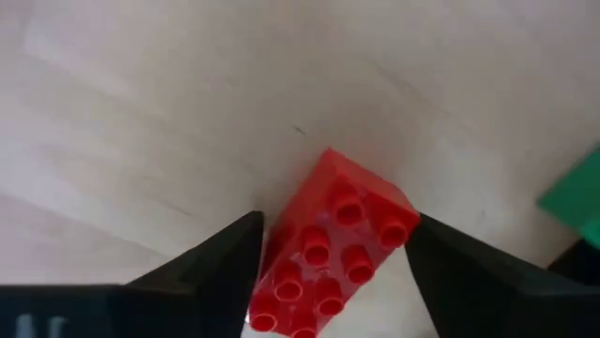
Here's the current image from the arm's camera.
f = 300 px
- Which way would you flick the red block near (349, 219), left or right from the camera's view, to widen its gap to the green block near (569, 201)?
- left
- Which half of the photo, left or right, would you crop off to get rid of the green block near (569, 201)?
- right
